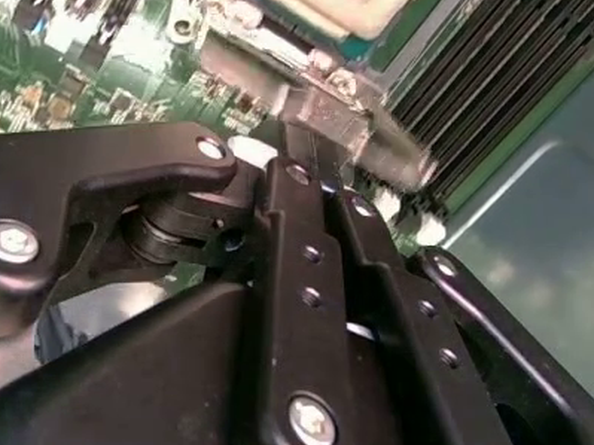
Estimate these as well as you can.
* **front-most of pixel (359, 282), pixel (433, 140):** Pixel (359, 282)
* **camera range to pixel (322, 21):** 17.2 centimetres
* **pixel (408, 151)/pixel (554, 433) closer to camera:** Pixel (554, 433)
